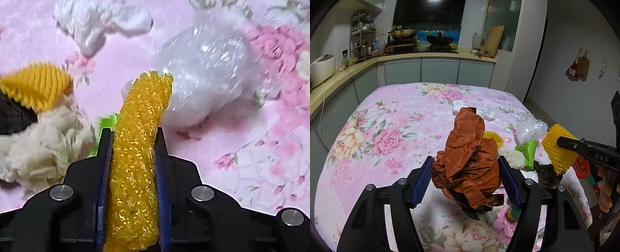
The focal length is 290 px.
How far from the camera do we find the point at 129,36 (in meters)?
0.299

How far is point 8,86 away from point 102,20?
13.2 centimetres

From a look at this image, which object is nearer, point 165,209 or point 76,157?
point 165,209

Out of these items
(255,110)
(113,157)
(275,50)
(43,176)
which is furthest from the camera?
(275,50)

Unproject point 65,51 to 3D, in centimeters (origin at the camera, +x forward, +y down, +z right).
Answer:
(30.4, -8.0, -9.9)

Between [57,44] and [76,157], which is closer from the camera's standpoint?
[76,157]

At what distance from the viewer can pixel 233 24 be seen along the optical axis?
28.5 centimetres

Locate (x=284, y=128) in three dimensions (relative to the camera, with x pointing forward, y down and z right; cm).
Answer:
(21.4, 0.6, 10.2)

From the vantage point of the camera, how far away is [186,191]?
0.086 m

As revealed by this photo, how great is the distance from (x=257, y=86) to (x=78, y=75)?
0.170 m

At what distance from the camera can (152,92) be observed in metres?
0.131

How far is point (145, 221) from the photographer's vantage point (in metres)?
0.089

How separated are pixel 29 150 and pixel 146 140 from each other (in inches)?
3.78

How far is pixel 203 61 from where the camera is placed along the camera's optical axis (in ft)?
0.618

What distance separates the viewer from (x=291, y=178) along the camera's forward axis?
194 mm

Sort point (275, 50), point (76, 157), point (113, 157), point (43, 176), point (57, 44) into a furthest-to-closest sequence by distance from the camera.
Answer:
point (57, 44) > point (275, 50) > point (76, 157) > point (43, 176) > point (113, 157)

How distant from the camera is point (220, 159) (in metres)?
0.213

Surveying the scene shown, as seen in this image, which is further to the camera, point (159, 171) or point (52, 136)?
point (52, 136)

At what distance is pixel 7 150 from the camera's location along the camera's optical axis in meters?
0.177

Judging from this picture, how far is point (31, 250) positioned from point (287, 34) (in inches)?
11.41

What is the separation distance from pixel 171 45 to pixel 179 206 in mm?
149

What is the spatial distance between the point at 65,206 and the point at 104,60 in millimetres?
231

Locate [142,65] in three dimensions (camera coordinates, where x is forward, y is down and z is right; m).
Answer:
(0.276, -0.058, -0.012)
